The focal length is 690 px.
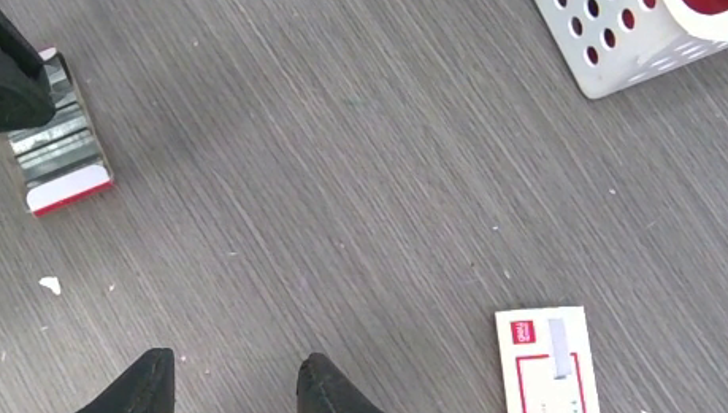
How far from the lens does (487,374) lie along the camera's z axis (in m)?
0.309

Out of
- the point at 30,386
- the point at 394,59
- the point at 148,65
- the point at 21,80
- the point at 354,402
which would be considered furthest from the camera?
the point at 394,59

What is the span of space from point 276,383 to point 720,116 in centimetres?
24.3

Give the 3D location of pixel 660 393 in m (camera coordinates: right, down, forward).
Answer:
(0.129, 0.083, 0.320)

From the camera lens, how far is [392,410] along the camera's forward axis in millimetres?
298

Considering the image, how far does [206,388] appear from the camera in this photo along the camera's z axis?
11.27 inches

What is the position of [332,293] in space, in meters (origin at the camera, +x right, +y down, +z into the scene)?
(-0.015, 0.039, 0.306)

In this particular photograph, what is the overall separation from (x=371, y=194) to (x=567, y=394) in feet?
0.394

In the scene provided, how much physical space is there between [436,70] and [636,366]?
0.161 meters

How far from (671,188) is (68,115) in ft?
0.913

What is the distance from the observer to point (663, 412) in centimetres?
31.8

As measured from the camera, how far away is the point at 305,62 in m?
0.332

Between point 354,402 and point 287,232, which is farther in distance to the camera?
point 287,232

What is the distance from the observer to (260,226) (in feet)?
1.012

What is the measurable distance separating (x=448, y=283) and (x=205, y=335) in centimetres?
11.1

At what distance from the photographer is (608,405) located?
0.314 metres

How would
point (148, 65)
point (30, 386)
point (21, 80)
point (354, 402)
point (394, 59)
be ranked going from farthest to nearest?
point (394, 59)
point (148, 65)
point (30, 386)
point (21, 80)
point (354, 402)

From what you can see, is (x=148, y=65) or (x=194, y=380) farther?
(x=148, y=65)

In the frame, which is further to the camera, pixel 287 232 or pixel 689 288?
pixel 689 288

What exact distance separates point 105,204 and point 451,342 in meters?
0.167

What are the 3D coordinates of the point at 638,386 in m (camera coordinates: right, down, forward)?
(0.119, 0.080, 0.319)

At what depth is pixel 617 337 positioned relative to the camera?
1.059ft

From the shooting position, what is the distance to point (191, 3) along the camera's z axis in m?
0.330
